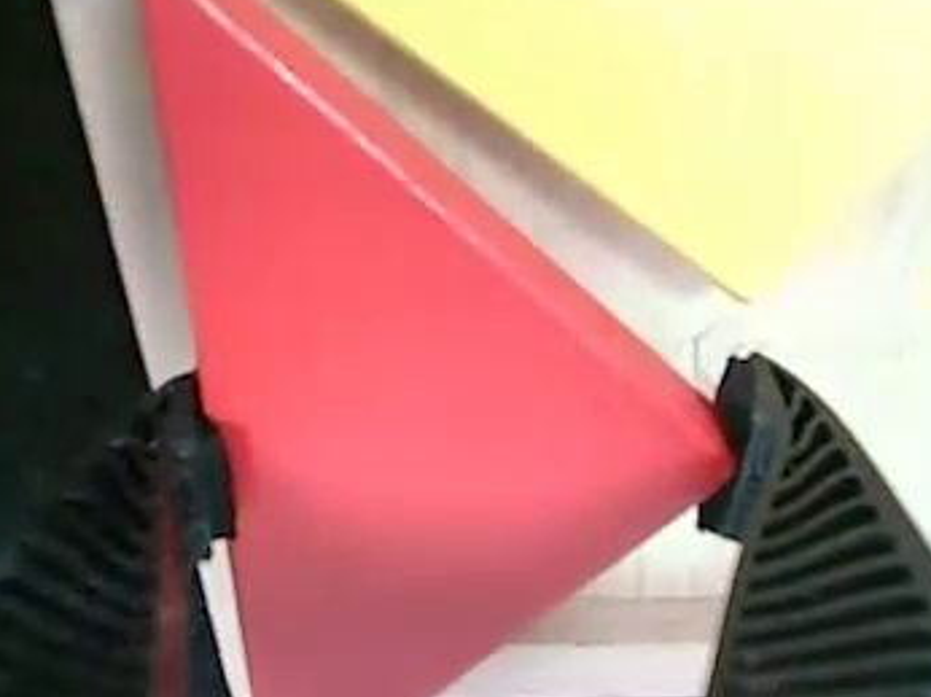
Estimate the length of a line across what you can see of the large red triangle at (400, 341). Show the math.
Real size ≈ 3.9 cm
Opposite edges: (196, 375), (602, 309)
Size in the image = √((602 - 196)² + (375 - 309)²) = 411 px
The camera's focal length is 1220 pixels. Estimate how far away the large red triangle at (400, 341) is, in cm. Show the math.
Depth = focal length × real size / size in the image = 1220 × 3.9 / 411 = 11.6 cm
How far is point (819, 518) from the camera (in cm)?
10.0
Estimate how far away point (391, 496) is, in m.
0.121
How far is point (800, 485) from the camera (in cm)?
10.4
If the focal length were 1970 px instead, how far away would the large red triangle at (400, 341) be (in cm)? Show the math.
Depth = focal length × real size / size in the image = 1970 × 3.9 / 411 = 18.7 cm
